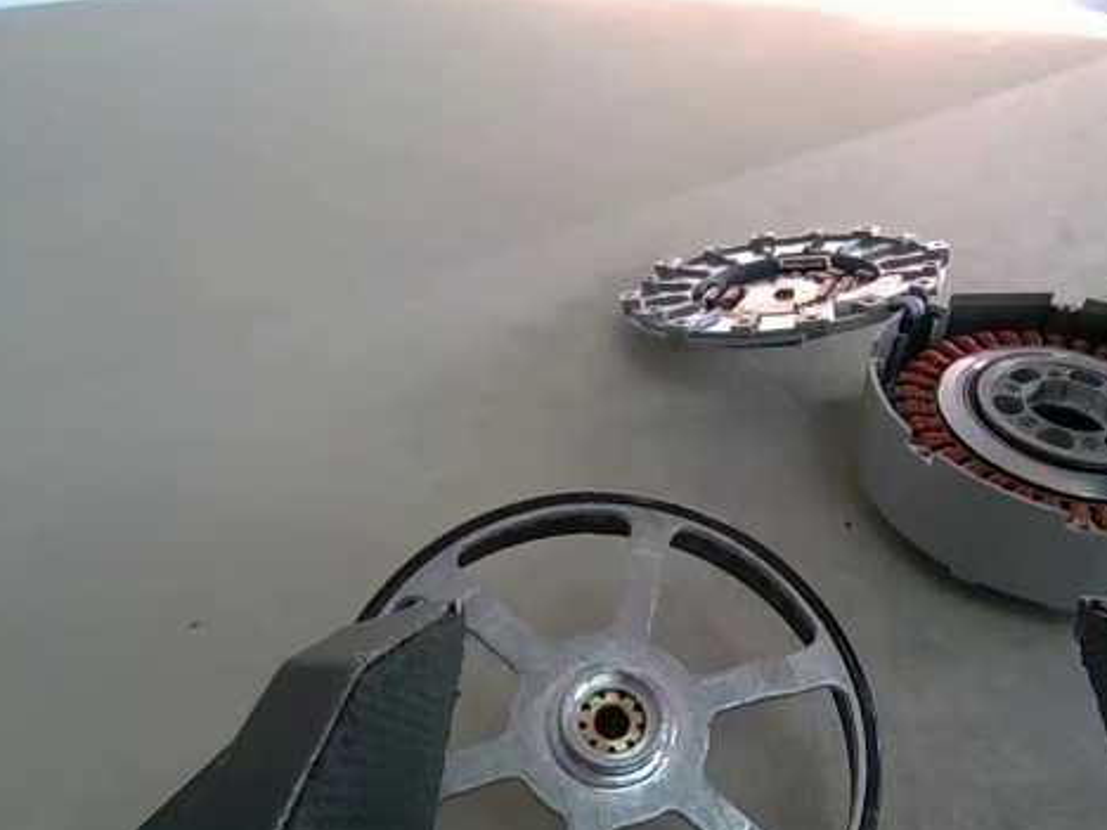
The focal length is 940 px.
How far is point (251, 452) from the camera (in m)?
0.208
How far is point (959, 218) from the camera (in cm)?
30.8
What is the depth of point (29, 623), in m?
0.168
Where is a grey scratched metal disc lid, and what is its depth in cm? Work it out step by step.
Location: (772, 287)
Endpoints: (623, 302), (944, 274)
Span in pixels = sqrt((944 - 623)**2 + (302 - 274)**2) = 322 px
Actual span ~ 8.2 cm
Depth = focal length * actual span / span in pixels = 940 * 8.2 / 322 = 23.9 cm
